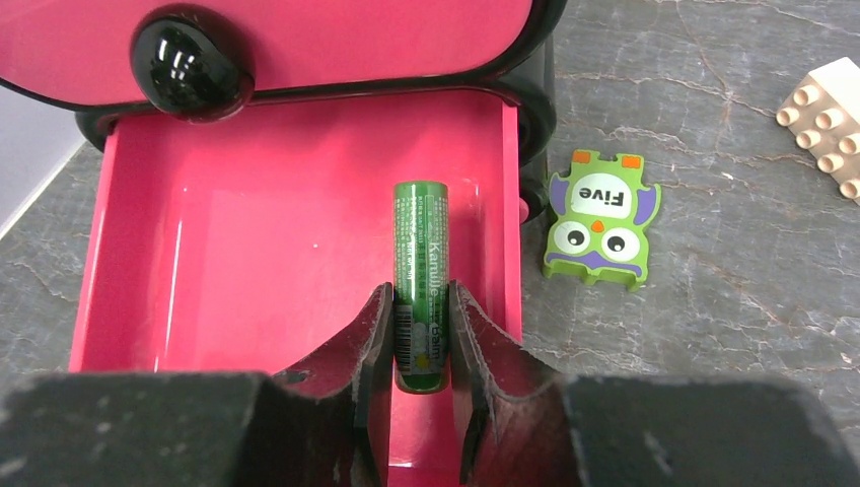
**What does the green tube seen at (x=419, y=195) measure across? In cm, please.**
Close to 1.7 cm.

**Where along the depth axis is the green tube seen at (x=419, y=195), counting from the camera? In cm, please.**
Maybe 14.3 cm.

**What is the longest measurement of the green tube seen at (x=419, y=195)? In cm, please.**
close to 6.7 cm

